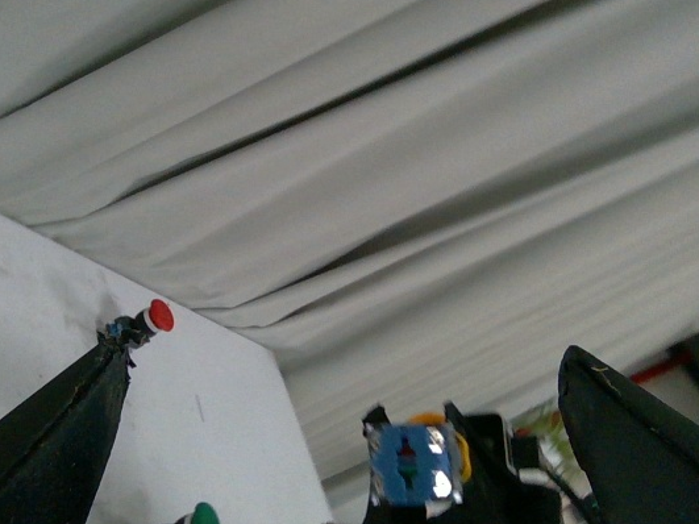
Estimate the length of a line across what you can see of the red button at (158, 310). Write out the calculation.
Physical size ≈ 3.7 cm
Endpoints: (153, 300), (168, 330)
Size in the image = √((168 - 153)² + (330 - 300)²) = 34 px
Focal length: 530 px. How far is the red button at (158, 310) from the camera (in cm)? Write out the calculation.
Depth = focal length × physical size / size in the image = 530 × 3.7 / 34 = 57.7 cm
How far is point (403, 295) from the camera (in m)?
0.999
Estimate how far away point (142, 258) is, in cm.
64.3
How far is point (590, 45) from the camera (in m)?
0.561
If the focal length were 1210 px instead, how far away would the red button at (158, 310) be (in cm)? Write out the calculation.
Depth = focal length × physical size / size in the image = 1210 × 3.7 / 34 = 131.7 cm
